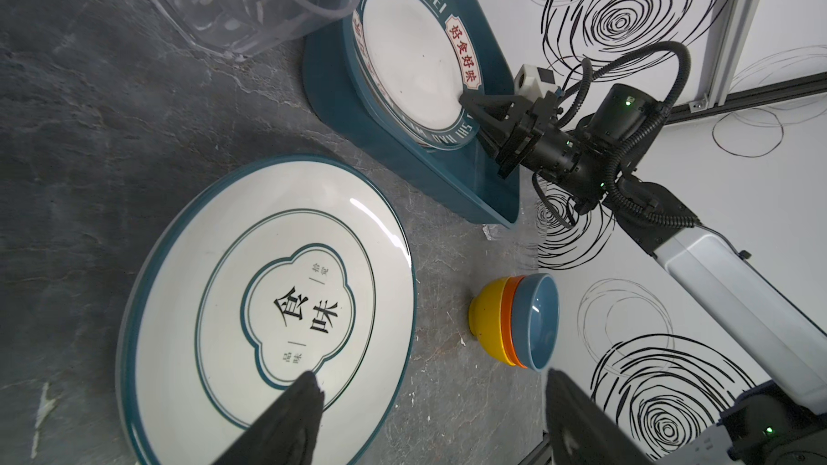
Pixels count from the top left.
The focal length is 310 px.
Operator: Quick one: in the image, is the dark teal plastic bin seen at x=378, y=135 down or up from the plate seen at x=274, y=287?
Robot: Up.
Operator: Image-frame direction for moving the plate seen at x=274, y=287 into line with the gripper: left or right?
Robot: Right.
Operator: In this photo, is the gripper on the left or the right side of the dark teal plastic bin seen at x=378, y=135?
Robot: Right.
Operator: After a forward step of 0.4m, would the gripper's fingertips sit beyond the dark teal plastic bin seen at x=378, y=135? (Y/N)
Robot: Y.
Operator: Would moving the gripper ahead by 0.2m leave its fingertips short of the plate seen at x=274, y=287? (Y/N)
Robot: N.
